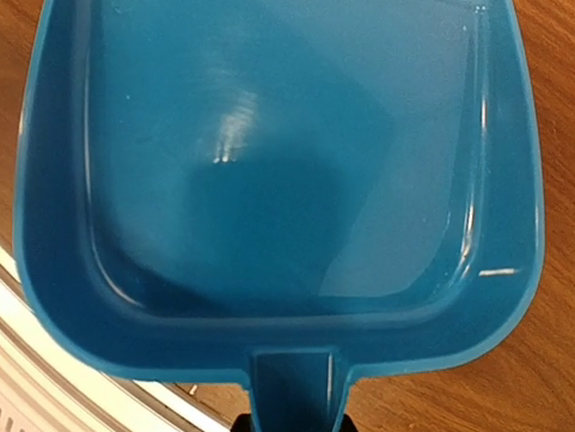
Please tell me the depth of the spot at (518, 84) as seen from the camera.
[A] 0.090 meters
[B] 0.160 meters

A

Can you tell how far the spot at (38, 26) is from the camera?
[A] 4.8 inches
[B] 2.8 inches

B

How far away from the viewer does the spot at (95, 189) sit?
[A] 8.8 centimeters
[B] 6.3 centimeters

A

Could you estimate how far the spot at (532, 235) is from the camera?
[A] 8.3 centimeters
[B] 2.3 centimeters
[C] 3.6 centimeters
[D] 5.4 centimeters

A

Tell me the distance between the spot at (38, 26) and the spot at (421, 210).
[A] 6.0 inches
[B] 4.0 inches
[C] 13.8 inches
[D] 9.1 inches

B

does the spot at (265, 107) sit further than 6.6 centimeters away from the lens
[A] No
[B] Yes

B

